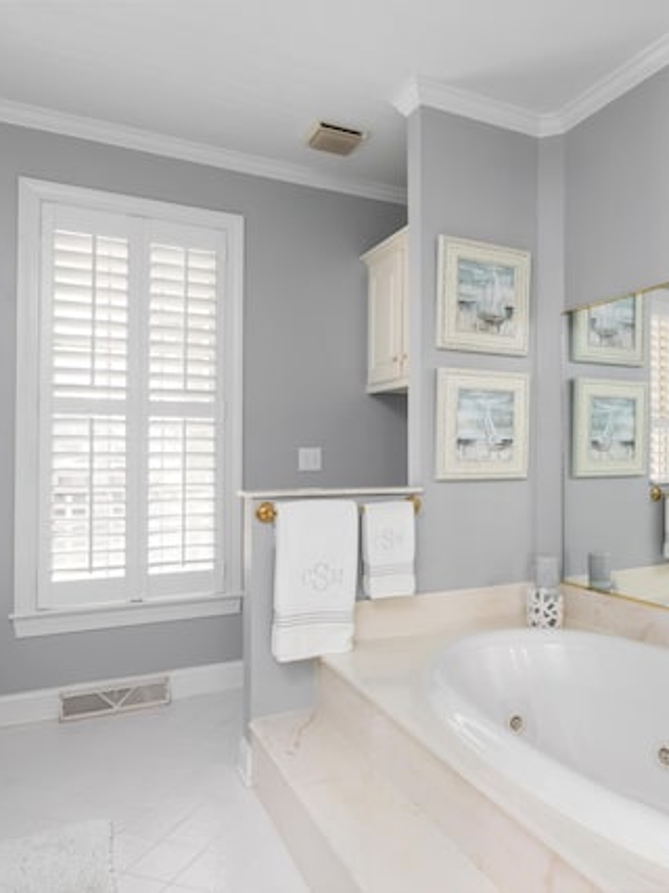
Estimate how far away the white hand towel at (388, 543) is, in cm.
250.6
